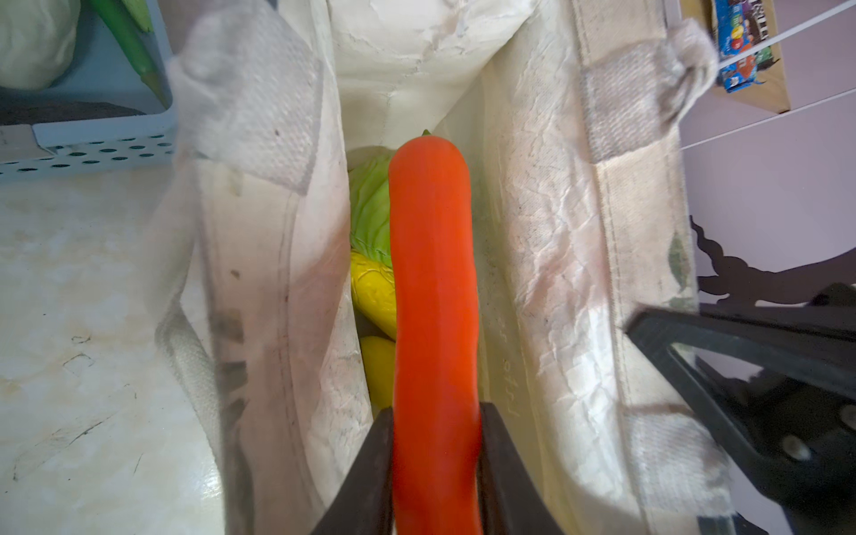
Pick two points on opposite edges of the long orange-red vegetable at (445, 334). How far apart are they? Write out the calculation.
Real span ≈ 2.3 cm
Edge pixels: (398, 335), (477, 334)
Apparent span = sqrt((477 - 398)^2 + (335 - 334)^2) = 79 px
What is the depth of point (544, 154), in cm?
14.8
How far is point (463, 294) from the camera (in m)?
0.09
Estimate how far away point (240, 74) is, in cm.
6.7
